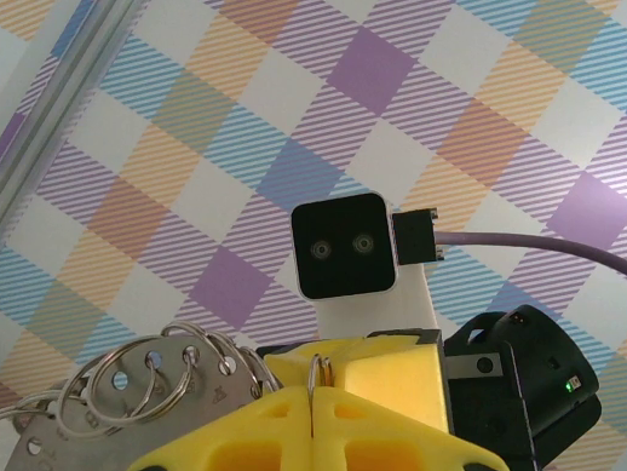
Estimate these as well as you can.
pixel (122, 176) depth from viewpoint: 661 millimetres
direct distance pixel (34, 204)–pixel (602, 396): 833 millimetres
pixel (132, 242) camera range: 666 millimetres
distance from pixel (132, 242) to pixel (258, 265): 182 millimetres
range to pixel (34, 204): 670 millimetres
